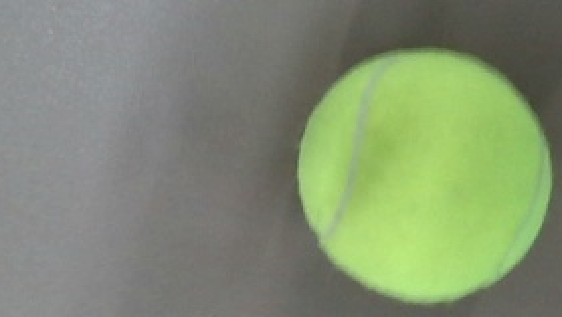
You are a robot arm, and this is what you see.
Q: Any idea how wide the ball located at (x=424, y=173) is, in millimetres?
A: 56 mm.
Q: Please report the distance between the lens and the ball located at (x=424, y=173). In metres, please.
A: 0.158 m.
